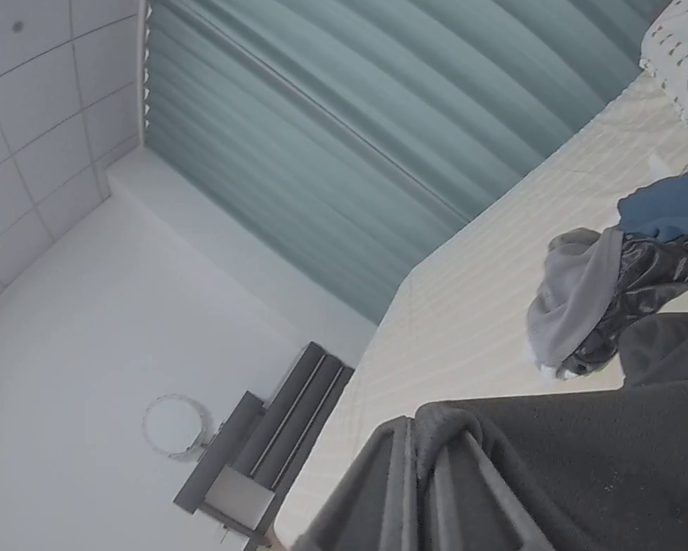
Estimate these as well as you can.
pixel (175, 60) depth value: 2.23 metres
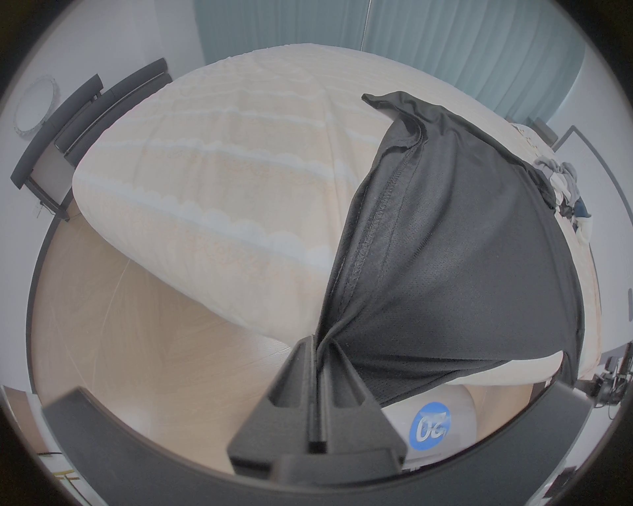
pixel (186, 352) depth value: 0.41 metres
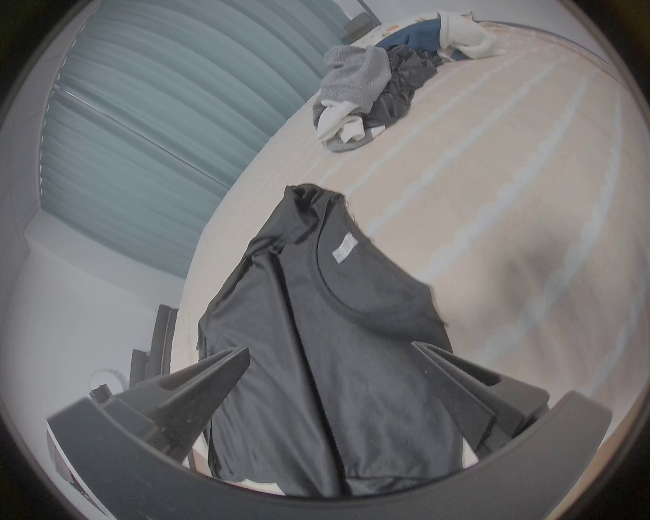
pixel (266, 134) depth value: 1.17 metres
